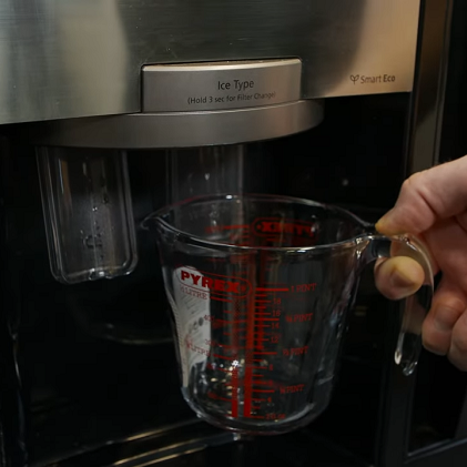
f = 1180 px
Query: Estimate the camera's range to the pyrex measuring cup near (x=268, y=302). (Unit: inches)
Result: About 27.9 inches
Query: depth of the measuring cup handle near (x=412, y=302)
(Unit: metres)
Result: About 0.715 metres
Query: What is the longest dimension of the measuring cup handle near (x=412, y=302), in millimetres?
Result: About 83 millimetres
